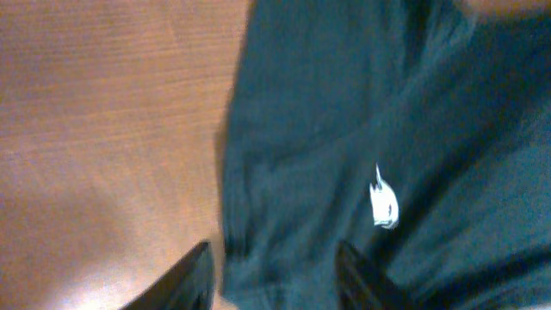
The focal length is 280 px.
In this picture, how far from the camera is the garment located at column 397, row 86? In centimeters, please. It's about 20.6 cm away.
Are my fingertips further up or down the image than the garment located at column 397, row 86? The fingertips are further down in the image.
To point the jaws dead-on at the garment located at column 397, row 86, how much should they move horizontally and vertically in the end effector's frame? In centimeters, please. It's 9.0 cm to the right and 2.7 cm up.
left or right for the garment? Right, I think.
